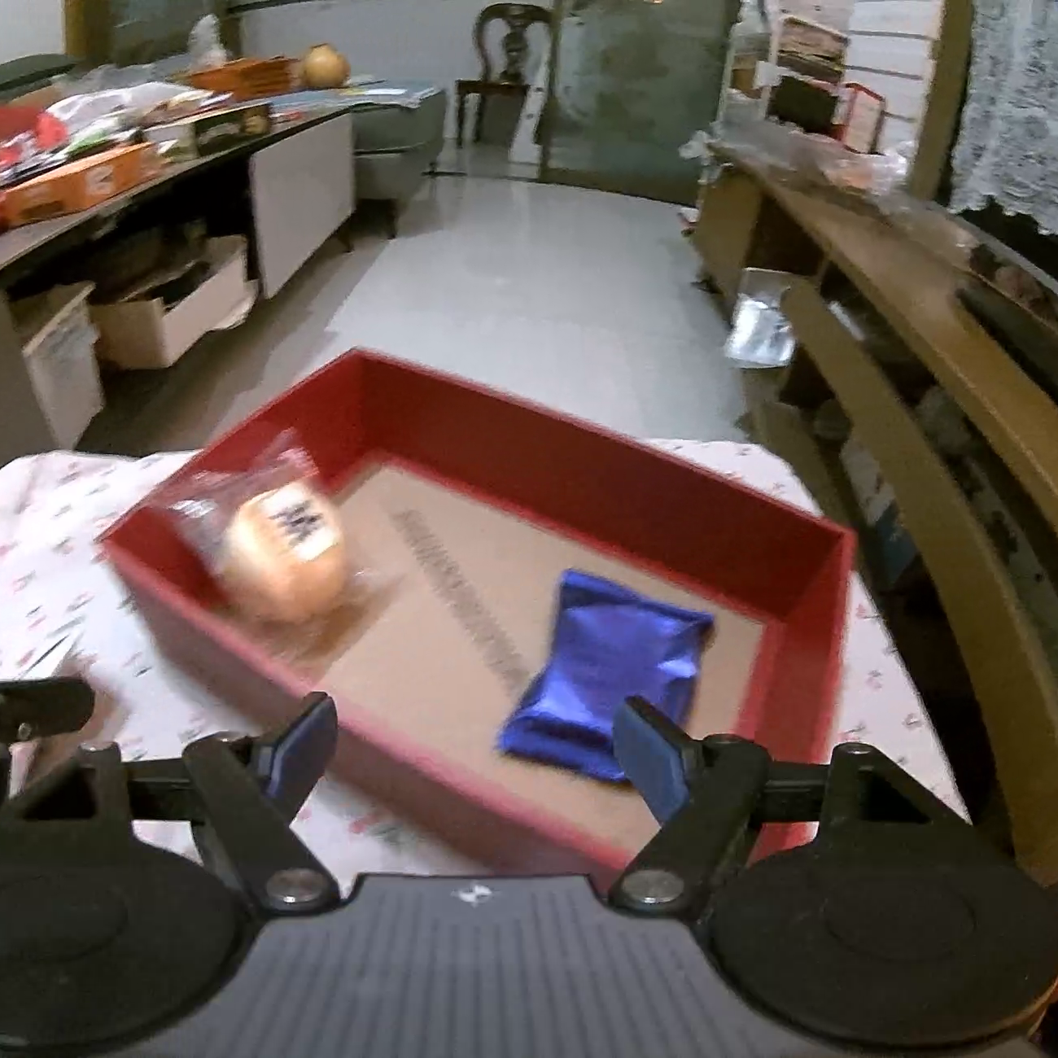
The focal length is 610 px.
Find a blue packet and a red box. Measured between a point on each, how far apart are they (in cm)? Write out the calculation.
Blue packet: at (603, 676), depth ≈ 24.7 cm
Red box: at (806, 644), depth ≈ 23.4 cm
Offset across the image ≈ 9.1 cm
Depth offset = 24.7 - 23.4 = 1.3 cm
Total distance = √(offset across the image² + depth offset²) = √(9.1² + 1.3²) = 9.2 cm
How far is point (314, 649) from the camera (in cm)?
27.0
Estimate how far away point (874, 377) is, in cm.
44.8
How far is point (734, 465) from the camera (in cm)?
38.2
